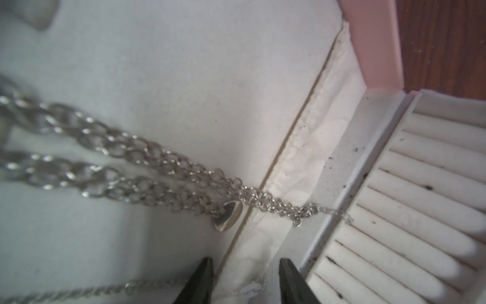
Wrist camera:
- What distance is the small round disc near [228, 215] from the robot's fingertips?
- 24 millimetres
